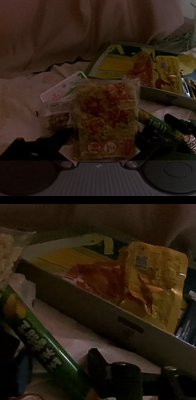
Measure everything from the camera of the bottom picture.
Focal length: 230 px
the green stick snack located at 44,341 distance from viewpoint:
14.1 cm
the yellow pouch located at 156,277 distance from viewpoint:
21.5 cm
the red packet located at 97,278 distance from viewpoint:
24.6 cm
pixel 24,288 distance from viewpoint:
18.3 cm
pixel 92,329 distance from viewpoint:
20.4 cm
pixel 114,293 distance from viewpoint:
25.0 cm
